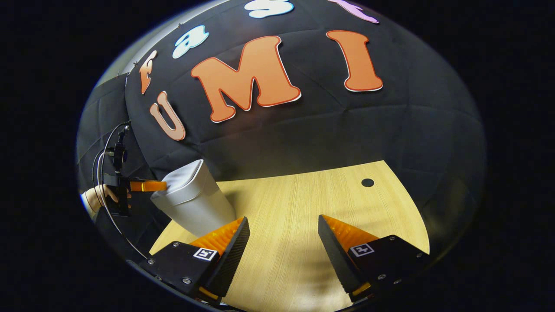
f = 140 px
Which is further into the scene, the spot at pixel (243, 229) or the light wooden desk @ (303, 208)?
Answer:
The light wooden desk @ (303, 208).
In terms of distance from the camera, does the bin @ (195, 199) exceed the spot at pixel (284, 131)?
Answer:
No.
Can you tell me whether the spot at pixel (331, 90) or the spot at pixel (334, 134) is closer to the camera?
Answer:
The spot at pixel (331, 90).
Estimate how far from the lens the spot at pixel (217, 190) is.
Answer:
Approximately 0.429 m.
Give an estimate of the distance between the bin @ (195, 199) and the light wooden desk @ (303, 208).
Answer:
Approximately 0.341 m.
Estimate the distance from the camera to the spot at pixel (197, 126).
Answer:
Approximately 0.513 m.
